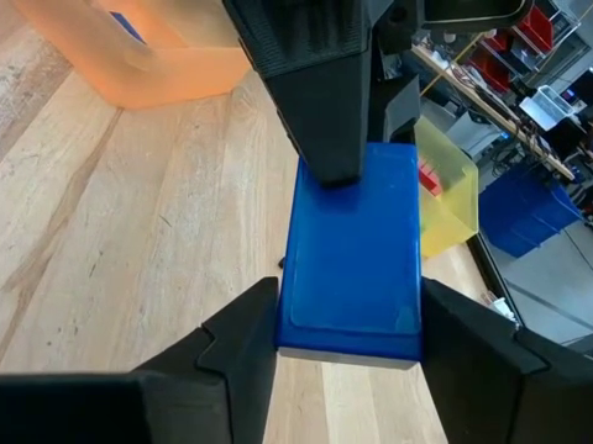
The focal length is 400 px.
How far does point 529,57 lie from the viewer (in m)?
4.920

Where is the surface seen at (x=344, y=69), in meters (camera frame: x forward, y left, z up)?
(0.105, -0.013, 0.040)

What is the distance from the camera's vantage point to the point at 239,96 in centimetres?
46.6

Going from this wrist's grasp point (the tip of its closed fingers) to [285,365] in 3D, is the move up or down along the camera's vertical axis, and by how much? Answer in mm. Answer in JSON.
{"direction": "down", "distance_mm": 78}

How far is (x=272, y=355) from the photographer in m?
0.091

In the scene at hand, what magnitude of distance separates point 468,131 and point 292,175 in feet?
11.579

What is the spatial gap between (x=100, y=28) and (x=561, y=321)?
11.928 feet

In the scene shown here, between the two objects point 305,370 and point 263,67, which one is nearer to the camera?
point 263,67

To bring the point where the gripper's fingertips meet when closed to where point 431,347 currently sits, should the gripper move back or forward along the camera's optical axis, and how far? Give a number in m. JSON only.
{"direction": "back", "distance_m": 0.021}

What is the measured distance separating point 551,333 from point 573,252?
2225 mm

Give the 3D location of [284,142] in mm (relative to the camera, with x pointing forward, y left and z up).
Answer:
(464, 13, 92)

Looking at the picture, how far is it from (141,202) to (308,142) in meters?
0.213

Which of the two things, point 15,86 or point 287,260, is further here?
point 15,86

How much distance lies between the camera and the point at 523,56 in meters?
4.938

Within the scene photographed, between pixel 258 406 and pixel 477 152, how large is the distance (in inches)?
149.24

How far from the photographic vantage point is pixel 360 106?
0.103 metres

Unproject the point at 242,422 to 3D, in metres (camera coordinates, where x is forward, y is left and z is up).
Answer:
(0.068, 0.009, -0.035)

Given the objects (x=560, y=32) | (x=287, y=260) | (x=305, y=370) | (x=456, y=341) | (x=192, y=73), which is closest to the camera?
(x=456, y=341)

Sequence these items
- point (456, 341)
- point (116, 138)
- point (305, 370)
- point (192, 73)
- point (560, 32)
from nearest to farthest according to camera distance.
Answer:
point (456, 341) < point (305, 370) < point (116, 138) < point (192, 73) < point (560, 32)

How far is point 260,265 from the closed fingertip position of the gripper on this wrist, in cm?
21.1

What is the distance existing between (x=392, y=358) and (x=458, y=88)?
2526 millimetres

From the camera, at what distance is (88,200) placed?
0.261 m

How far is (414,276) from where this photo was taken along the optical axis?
0.313 feet

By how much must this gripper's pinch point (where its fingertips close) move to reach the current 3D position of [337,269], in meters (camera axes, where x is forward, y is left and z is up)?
(-0.011, 0.003, 0.007)

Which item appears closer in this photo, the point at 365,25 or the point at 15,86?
the point at 365,25

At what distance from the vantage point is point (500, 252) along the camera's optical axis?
323.1 cm

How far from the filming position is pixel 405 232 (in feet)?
0.331
